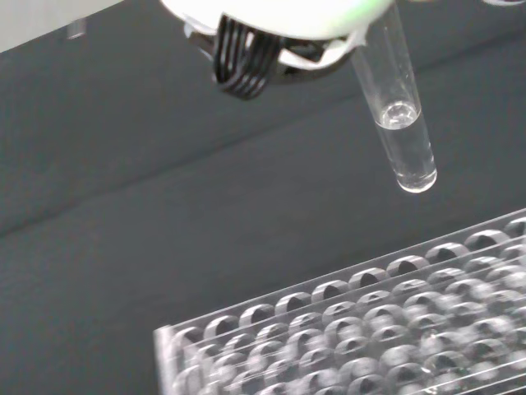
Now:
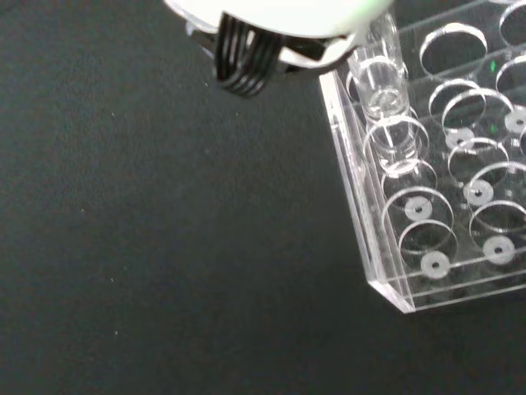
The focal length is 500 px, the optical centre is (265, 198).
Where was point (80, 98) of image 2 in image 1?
[26, 318]
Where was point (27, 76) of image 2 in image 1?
out of view
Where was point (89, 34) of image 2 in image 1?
[38, 271]
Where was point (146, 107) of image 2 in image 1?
[72, 328]
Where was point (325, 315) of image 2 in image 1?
out of view
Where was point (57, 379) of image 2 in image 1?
out of view
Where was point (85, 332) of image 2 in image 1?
out of view
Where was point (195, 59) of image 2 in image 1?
[109, 296]
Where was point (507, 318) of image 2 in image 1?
out of view
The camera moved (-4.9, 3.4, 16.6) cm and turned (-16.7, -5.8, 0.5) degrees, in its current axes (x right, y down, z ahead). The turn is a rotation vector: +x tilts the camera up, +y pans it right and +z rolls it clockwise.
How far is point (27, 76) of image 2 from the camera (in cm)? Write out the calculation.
Same point in image 1: out of view, so can't triangulate
Depth ≈ 34.0 cm
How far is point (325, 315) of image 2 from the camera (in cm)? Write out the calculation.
Same point in image 1: out of view, so can't triangulate
Depth ≈ 21.7 cm
